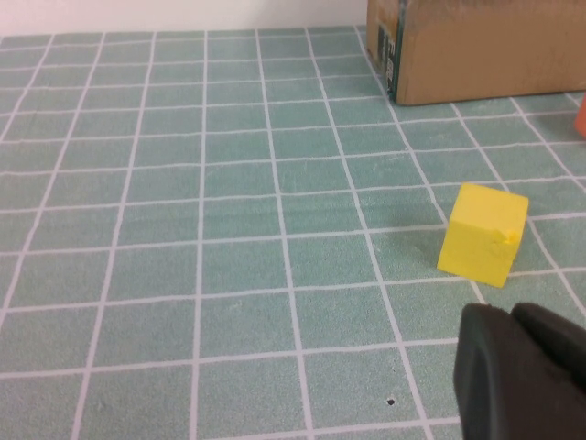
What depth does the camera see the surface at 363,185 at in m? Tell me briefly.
Depth: 0.361 m.
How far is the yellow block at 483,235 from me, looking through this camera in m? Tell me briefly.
0.277 m from the camera.
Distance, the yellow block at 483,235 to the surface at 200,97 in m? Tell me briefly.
Around 0.266 m.
